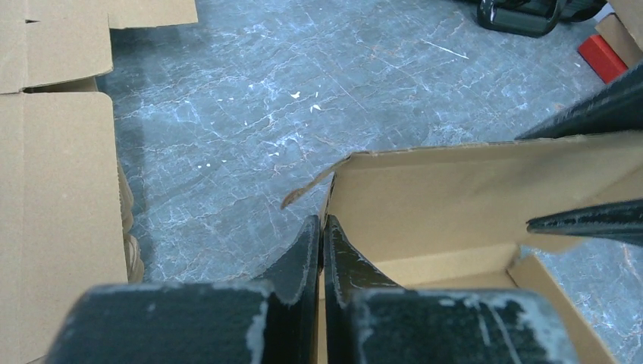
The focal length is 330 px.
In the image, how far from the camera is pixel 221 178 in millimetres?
278

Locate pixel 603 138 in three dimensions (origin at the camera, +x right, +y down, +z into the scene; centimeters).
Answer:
(11.5, -1.9, 13.5)

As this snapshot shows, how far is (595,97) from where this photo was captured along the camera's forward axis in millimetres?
117

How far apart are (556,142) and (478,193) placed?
4.9 centimetres

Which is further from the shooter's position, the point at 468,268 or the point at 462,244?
the point at 468,268

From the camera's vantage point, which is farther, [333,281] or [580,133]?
[580,133]

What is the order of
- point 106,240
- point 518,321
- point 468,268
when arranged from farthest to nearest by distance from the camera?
point 468,268 → point 106,240 → point 518,321

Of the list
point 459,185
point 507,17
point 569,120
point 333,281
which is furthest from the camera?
point 507,17

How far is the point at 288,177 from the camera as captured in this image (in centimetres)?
29.3

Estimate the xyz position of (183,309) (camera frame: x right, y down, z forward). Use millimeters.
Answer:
(-14, 12, 32)

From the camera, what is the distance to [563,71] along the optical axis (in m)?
0.475

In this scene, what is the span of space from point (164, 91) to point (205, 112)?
4.4 cm

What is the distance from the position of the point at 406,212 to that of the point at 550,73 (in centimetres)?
43.8

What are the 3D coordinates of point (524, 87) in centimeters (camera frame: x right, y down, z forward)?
(26.4, -12.8, 43.4)

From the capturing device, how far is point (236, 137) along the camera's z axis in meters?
0.300

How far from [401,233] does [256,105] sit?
0.654ft

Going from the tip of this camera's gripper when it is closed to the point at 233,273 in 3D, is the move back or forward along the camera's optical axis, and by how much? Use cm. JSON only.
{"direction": "forward", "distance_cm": 9.5}

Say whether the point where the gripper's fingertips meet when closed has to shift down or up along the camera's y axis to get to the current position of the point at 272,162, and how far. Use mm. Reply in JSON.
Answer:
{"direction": "up", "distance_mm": 37}

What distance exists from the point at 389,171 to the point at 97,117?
210 mm

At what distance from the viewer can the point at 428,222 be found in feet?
0.634

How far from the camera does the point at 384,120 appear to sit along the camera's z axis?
35.0cm

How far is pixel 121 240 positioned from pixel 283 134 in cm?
16.3

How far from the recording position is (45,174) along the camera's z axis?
0.691 ft

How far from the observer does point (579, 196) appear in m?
0.208

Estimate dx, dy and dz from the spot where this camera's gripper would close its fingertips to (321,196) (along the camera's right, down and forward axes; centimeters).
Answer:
(-0.3, -0.6, 14.2)

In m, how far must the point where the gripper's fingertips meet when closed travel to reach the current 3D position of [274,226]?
0.127
